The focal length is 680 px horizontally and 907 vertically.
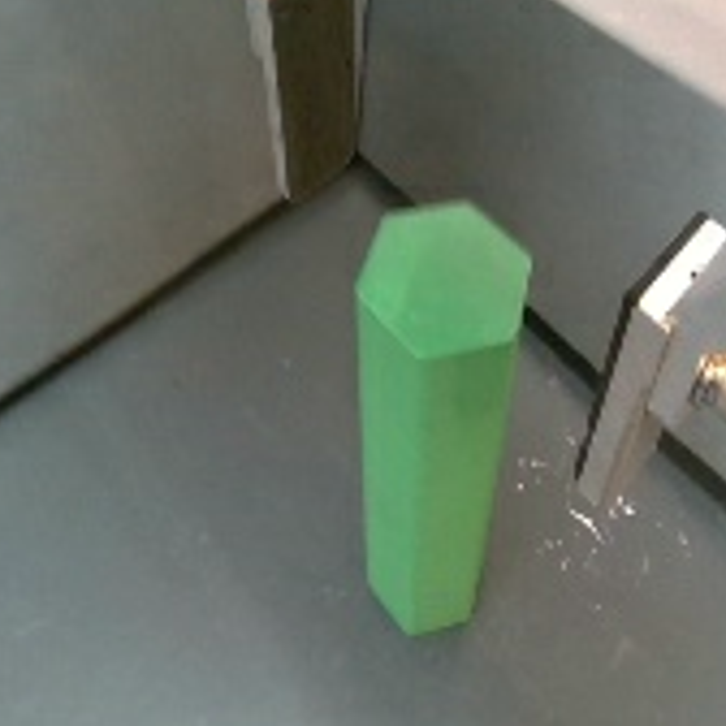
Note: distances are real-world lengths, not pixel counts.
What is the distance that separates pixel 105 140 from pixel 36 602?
13.9cm

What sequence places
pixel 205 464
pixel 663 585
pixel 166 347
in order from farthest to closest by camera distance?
pixel 166 347
pixel 205 464
pixel 663 585

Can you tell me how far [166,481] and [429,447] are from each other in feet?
0.418

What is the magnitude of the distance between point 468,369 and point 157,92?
7.92 inches

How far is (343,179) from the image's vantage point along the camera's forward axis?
34.2cm

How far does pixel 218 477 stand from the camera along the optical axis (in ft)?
0.823

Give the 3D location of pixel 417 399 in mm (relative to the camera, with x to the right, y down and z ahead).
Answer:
(12, 6, 150)

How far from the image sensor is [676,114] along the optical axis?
254 millimetres

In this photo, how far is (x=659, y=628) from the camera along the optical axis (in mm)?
214

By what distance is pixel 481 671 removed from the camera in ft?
0.684

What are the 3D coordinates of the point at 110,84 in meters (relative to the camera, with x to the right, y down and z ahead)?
(-0.101, -0.084, 0.284)

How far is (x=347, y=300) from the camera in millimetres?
297

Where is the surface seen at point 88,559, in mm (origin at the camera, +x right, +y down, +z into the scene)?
(-94, 51, 234)

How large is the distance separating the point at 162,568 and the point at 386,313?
12.6 centimetres

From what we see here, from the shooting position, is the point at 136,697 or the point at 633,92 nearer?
the point at 136,697

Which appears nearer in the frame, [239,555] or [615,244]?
[239,555]

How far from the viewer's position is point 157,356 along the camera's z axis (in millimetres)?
283

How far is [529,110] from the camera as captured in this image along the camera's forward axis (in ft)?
0.937

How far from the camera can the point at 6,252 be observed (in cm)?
26.6

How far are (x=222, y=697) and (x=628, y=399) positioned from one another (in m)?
0.147

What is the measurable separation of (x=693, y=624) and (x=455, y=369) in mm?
129

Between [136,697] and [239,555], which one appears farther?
[239,555]

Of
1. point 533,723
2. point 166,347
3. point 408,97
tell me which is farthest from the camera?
point 408,97
